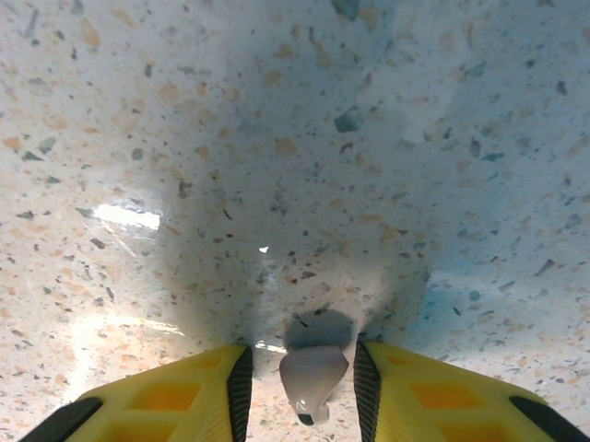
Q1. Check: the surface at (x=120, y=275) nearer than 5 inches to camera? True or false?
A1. true

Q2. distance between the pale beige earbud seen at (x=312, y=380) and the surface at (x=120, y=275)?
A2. 1.9 inches

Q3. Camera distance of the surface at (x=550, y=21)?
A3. 2.1 inches

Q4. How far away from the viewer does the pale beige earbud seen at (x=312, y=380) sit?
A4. 3.2 inches

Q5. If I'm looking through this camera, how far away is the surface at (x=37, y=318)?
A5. 3.3 inches

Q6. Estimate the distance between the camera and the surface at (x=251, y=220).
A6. 2.8 inches

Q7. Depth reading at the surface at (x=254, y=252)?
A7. 2.9 inches

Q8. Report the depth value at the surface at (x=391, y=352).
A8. 3.2 inches

